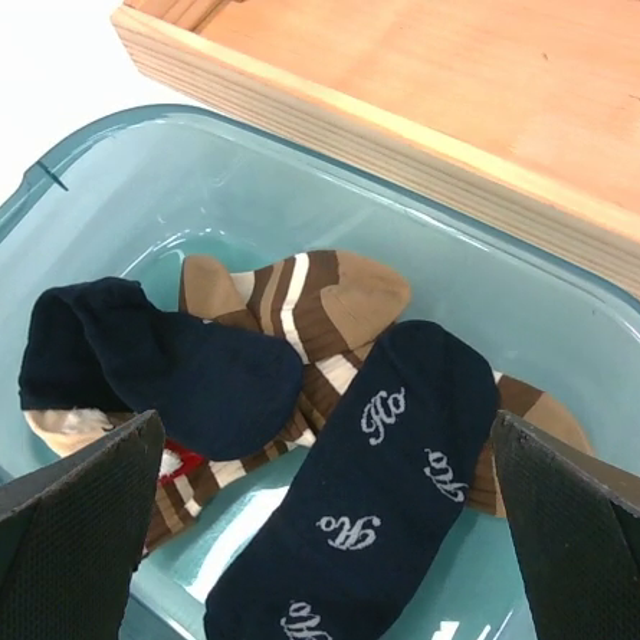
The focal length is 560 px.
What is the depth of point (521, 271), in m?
0.251
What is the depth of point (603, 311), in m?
0.236
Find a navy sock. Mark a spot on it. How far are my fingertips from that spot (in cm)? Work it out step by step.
Where the fingertips would meet: pixel (324, 425), depth ≈ 14.9 cm
Navy sock: pixel (328, 574), depth ≈ 25.8 cm
Forward = object depth - fingertip depth = 25.8 - 14.9 = 10.9 cm
Right of the fingertips ≈ 0.1 cm
Down from the fingertips ≈ 8.4 cm
Total distance = sqrt(forward^2 + right^2 + down^2) = sqrt(10.9^2 + 0.1^2 + 8.4^2) = 13.8 cm
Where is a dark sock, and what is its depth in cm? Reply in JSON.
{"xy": [223, 384], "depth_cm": 28.8}
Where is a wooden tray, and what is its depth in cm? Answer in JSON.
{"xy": [616, 133], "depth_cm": 35.7}
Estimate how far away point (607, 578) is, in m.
0.086
